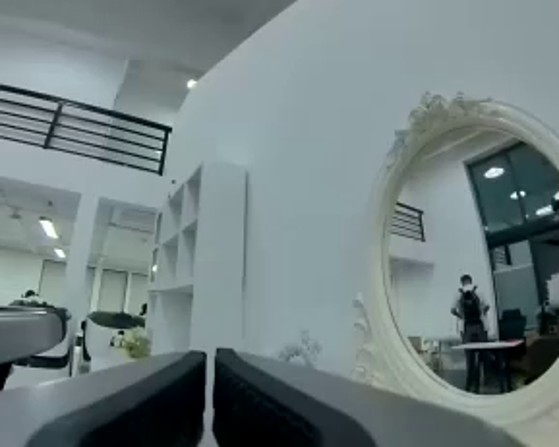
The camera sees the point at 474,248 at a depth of 0.603 meters.
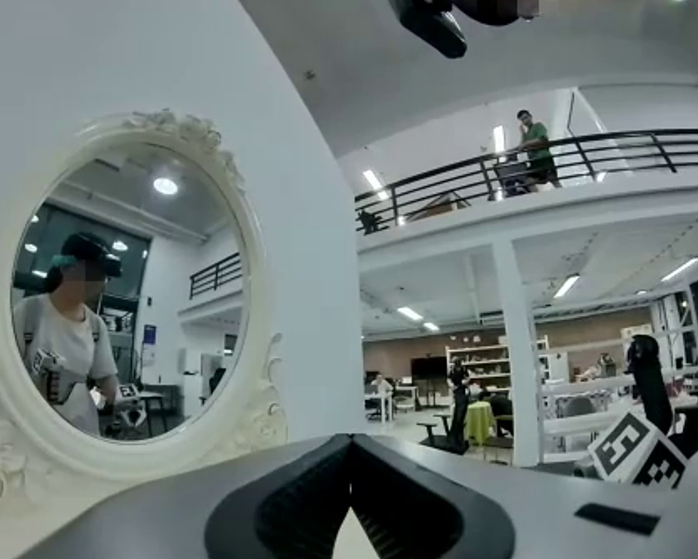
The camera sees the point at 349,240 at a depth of 1.252 meters.
